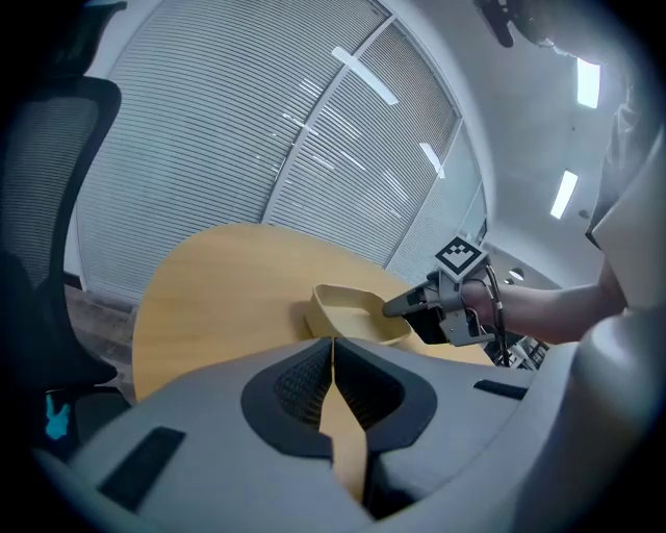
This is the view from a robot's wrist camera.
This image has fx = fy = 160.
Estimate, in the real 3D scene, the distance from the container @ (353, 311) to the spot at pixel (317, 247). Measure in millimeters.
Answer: 501 millimeters
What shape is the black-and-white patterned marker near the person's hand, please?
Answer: Square
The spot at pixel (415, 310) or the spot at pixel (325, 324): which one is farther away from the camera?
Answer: the spot at pixel (415, 310)
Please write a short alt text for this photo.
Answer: Gripper's fisheye view of an office table
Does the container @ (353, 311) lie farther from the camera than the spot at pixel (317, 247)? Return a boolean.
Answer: false
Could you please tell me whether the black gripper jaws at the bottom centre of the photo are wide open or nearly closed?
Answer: Nearly closed
